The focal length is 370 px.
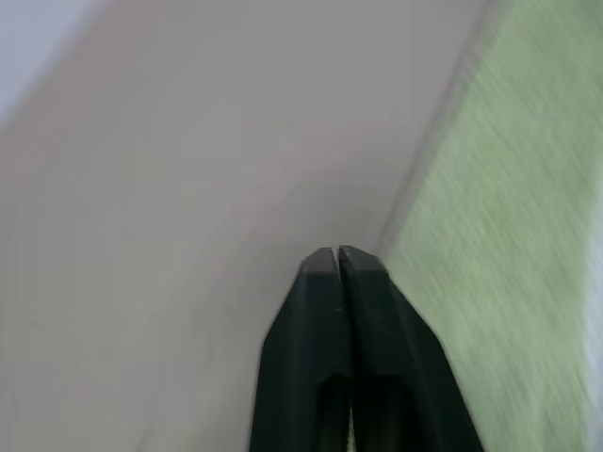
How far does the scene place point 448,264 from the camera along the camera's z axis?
15.5 cm

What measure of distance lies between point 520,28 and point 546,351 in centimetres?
14.6

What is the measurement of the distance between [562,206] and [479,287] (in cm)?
4.6

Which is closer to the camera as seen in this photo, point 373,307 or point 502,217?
point 373,307

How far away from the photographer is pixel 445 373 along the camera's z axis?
0.200ft

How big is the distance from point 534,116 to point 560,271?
0.228 feet

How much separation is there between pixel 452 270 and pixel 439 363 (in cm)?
10.0

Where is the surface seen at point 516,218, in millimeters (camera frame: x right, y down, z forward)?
(88, -4, 151)

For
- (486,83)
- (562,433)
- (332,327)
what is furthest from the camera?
(486,83)

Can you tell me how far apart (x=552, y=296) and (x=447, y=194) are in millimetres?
57

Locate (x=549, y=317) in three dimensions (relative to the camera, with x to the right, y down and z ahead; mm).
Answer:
(92, 33, 135)

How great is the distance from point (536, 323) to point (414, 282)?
4.7 cm

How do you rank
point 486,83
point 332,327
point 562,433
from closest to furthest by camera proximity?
point 332,327
point 562,433
point 486,83

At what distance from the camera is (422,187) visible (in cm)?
16.7

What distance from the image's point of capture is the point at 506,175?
0.158 metres

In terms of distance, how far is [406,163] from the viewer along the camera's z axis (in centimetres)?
18.0

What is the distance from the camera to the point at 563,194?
14.7 centimetres

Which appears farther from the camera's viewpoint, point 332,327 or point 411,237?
point 411,237

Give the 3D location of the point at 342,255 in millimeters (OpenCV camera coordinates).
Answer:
(10, 7, 89)

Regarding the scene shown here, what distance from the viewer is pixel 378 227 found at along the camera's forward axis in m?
0.172

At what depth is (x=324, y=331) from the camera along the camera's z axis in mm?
64

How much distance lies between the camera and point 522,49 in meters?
0.170

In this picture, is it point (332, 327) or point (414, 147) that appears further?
point (414, 147)
